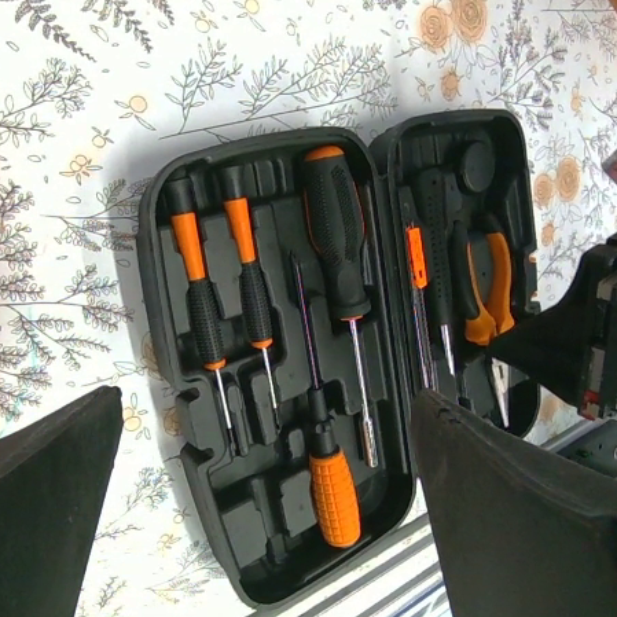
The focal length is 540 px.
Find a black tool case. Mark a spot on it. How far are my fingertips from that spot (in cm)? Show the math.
Where the fingertips would meet: at (263, 396), depth: about 14.9 cm
Black tool case: at (253, 500), depth: about 29.5 cm
Forward = object depth - fingertip depth = 29.5 - 14.9 = 14.6 cm
Right of the fingertips: about -0.9 cm
Down from the fingertips: about 7.6 cm
Total distance = sqrt(forward^2 + right^2 + down^2) = sqrt(14.6^2 + (-0.9)^2 + 7.6^2) = 16.5 cm
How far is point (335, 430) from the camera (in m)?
0.329
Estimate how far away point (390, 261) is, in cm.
31.9
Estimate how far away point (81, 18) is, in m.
0.238
